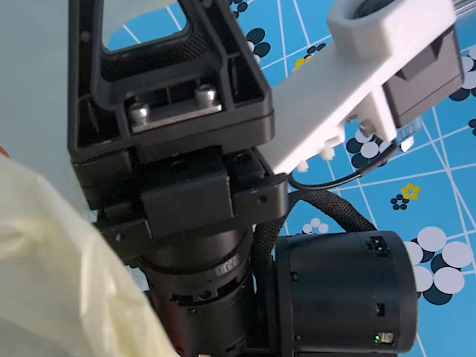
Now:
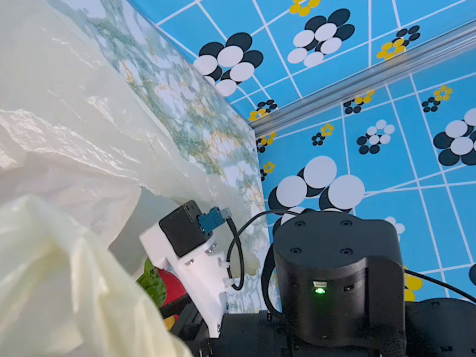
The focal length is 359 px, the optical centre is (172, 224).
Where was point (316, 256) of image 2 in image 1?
moved
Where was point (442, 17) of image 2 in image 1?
hidden
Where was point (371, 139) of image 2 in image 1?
hidden
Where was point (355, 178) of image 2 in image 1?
hidden
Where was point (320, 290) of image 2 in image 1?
hidden
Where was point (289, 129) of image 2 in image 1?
hidden
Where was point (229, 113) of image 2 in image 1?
hidden
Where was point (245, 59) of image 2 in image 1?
hidden
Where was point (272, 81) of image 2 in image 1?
hidden
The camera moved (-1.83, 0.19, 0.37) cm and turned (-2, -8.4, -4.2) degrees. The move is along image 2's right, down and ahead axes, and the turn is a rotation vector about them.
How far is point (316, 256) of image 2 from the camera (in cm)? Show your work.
In image 1: it moved, so can't triangulate
Estimated depth ≈ 20.4 cm
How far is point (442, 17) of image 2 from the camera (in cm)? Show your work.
In image 1: hidden, so can't triangulate
Estimated depth ≈ 70.0 cm
